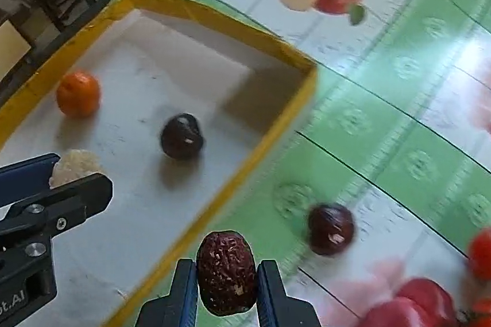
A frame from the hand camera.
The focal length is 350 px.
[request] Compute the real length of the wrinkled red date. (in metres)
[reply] 0.029
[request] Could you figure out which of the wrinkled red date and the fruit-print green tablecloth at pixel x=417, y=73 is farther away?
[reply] fruit-print green tablecloth
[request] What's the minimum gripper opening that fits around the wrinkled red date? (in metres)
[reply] 0.020
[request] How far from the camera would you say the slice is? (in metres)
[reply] 0.167
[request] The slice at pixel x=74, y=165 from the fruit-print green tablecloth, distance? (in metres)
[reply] 0.237
